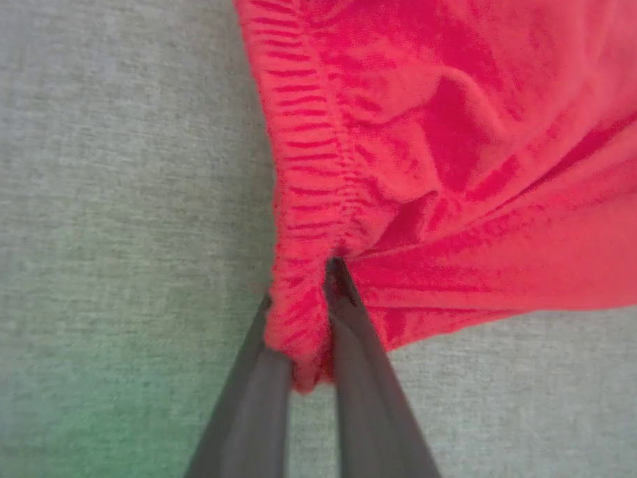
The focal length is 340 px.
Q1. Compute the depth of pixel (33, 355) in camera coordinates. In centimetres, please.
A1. 7.6 cm from the camera.

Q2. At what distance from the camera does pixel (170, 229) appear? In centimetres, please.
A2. It's 8.4 cm away.

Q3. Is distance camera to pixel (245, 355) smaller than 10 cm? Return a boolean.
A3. True

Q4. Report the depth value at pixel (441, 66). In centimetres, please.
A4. Approximately 9.9 cm.

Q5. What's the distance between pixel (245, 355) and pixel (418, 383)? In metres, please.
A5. Just about 0.059 m.

